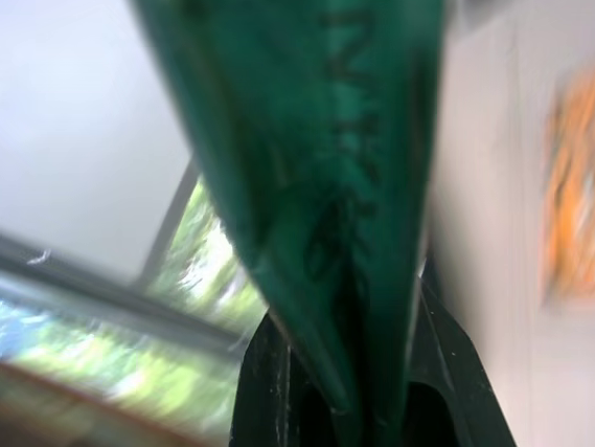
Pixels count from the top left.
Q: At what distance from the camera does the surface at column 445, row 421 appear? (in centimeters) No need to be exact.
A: Around 6 cm.
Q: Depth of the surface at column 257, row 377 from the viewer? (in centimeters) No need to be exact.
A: Around 6 cm.
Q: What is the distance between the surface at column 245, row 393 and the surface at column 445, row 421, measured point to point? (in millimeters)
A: Around 30 mm.
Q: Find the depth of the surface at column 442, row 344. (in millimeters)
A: Around 67 mm.
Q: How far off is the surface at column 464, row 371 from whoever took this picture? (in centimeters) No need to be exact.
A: Around 6 cm.
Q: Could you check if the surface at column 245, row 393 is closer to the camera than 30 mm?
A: No.
